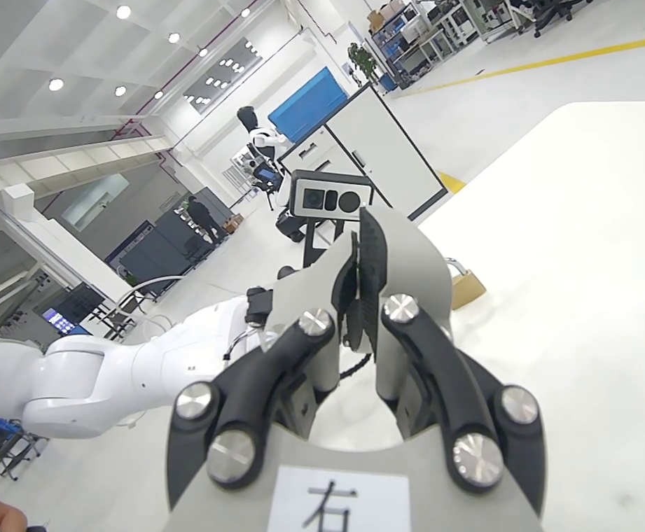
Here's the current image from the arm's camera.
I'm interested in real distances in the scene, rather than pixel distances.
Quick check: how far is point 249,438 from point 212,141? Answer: They're about 740.1 centimetres apart.
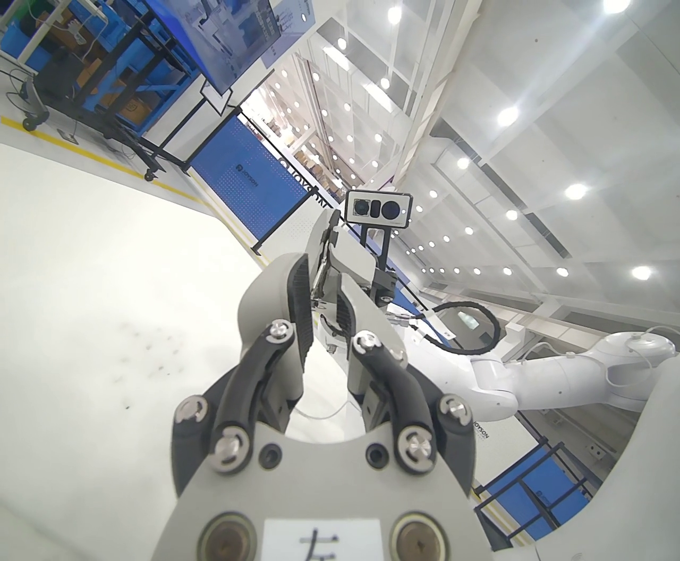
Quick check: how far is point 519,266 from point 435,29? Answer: They're about 488.4 centimetres apart.
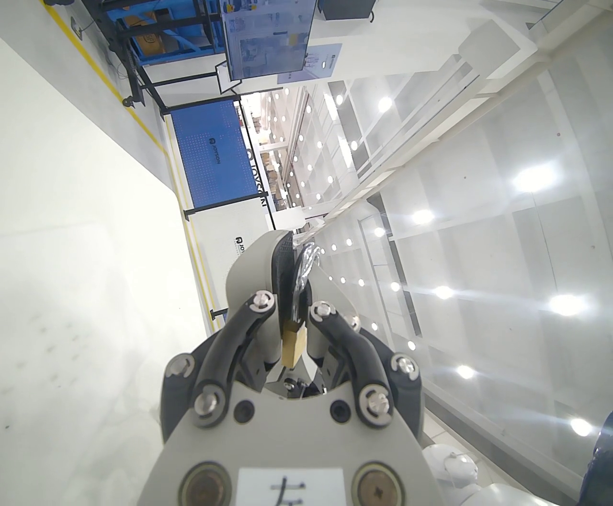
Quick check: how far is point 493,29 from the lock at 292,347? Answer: They're about 498.2 centimetres apart.
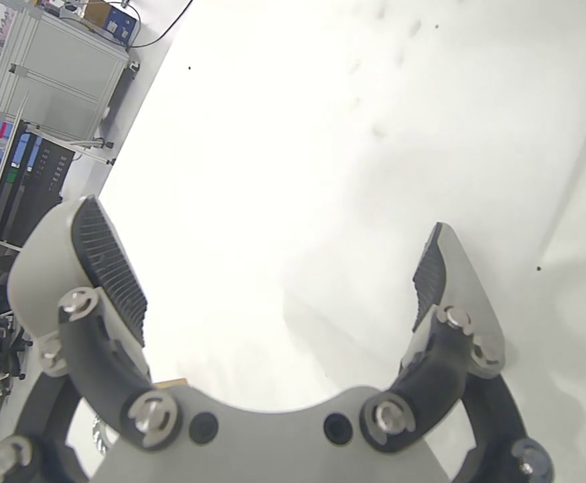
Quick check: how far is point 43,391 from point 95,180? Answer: They're about 338.1 centimetres apart.
